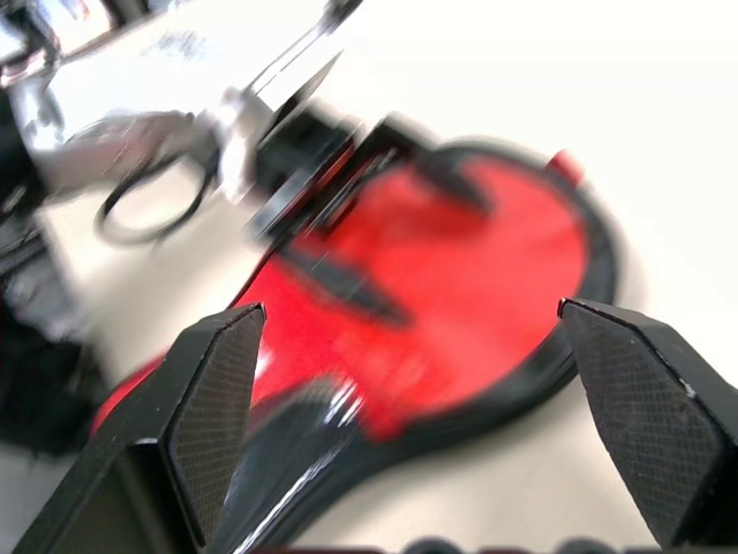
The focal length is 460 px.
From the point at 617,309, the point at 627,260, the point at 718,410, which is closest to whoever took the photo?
the point at 718,410

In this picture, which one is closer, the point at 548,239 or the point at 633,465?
the point at 633,465

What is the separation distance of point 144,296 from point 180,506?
0.25 m

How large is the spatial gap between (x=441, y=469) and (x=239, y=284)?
151mm

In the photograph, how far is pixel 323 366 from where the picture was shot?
8.52 inches

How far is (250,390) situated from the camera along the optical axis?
9.5cm

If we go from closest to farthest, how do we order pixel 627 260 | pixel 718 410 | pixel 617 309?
pixel 718 410, pixel 617 309, pixel 627 260

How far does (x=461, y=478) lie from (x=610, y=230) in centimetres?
13.6

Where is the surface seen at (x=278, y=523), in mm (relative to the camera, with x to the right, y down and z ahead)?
(-36, 103, 187)

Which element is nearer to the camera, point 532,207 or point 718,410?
point 718,410

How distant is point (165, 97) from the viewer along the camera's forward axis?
0.24 m

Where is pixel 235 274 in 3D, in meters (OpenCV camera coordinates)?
(-0.077, -0.002, 0.270)

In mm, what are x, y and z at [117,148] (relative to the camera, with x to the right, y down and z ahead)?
(-144, -75, 259)

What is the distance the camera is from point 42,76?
0.791 feet

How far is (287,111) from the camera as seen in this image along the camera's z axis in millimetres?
216

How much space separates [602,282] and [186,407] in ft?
0.64

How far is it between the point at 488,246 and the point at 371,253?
0.201ft

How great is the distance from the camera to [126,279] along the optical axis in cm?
29.6

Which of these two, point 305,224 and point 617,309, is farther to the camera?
point 305,224

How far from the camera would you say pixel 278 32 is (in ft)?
0.69

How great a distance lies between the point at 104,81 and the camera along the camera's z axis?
0.24 m

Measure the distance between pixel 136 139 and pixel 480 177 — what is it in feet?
0.65

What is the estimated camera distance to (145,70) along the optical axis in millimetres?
242
